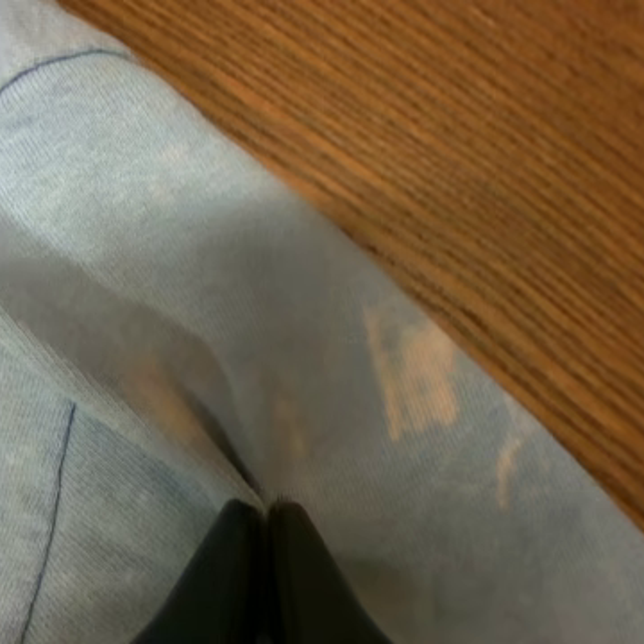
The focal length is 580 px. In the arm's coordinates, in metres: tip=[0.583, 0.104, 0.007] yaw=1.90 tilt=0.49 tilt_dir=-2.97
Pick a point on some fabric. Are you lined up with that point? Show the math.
Fabric: pixel (49, 338)
Spot straight below the gripper: (256, 518)
Error right in the picture ≈ -0.037 m
Error up in the picture ≈ 0.032 m
Picture right, in the arm's axes = (cos(yaw), sin(yaw)) = (cos(1.90), sin(1.90)) = (-0.323, 0.946)
Picture up, in the arm's axes = (-sin(yaw), cos(yaw)) = (-0.946, -0.323)
Move = error right × picture right + error up × picture up = -0.037 × (-0.323, 0.946) + 0.032 × (-0.946, -0.323) = (-0.018, -0.045) m
Target = tip + move = (0.583, 0.104) + (-0.018, -0.045) = (0.565, 0.059) m
Length of the move = √((-0.018)² + (-0.045)²) = 0.048 m
Lined up (within 0.02 m)? 0.048 ≥ 0.02, so no
